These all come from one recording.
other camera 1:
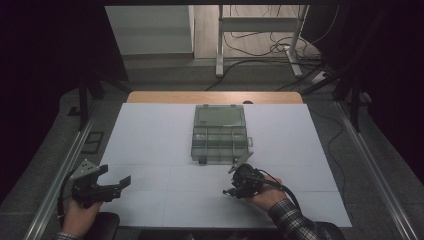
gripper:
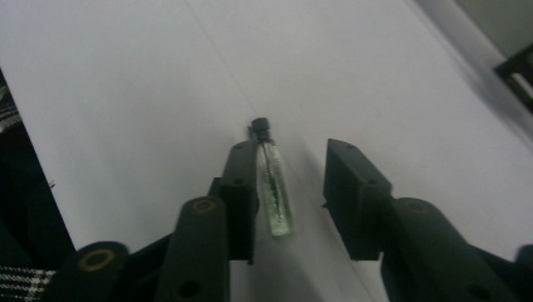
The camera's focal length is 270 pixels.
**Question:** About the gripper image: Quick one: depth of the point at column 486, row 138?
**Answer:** 12.0 centimetres

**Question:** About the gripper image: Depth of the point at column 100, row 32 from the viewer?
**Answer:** 14.8 centimetres

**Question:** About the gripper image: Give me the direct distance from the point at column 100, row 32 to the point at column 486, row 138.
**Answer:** 20.0 centimetres

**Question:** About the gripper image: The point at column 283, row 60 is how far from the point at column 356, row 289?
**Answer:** 11.1 centimetres

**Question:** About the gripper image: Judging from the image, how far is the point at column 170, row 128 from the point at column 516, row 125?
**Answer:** 15.9 centimetres

